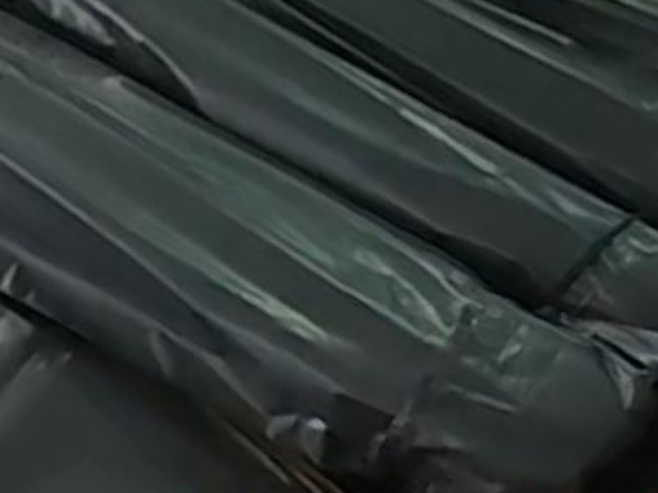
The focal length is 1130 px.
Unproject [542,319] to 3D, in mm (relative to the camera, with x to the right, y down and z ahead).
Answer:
(118, 40, 631)

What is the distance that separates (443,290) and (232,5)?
27.2 centimetres

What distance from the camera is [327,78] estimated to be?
2.405 ft

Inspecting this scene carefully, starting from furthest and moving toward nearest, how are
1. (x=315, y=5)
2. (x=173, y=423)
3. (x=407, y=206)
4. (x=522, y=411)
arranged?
1. (x=315, y=5)
2. (x=407, y=206)
3. (x=173, y=423)
4. (x=522, y=411)

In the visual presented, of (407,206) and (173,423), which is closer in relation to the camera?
(173,423)

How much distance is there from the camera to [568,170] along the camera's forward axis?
2.410 ft

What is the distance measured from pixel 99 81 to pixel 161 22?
5.9cm

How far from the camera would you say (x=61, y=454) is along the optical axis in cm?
62.8

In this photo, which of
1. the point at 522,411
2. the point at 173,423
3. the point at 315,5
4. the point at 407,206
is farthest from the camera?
the point at 315,5

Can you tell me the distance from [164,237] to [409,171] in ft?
0.541

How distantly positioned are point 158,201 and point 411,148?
16.6cm

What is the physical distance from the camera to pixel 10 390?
65.3cm

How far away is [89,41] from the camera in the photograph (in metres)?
0.762

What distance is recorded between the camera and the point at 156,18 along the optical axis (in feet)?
2.455

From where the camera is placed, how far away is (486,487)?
56.7 centimetres

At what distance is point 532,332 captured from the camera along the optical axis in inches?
24.21

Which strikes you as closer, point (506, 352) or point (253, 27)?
point (506, 352)

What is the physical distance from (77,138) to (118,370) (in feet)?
0.457

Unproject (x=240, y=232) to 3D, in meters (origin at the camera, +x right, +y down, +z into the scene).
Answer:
(-0.050, -0.008, 0.636)

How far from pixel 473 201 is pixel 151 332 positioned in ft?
0.685

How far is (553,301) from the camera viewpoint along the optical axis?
65.9cm

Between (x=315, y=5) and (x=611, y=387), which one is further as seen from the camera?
(x=315, y=5)

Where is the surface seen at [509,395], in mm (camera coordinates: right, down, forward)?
(92, 76, 580)
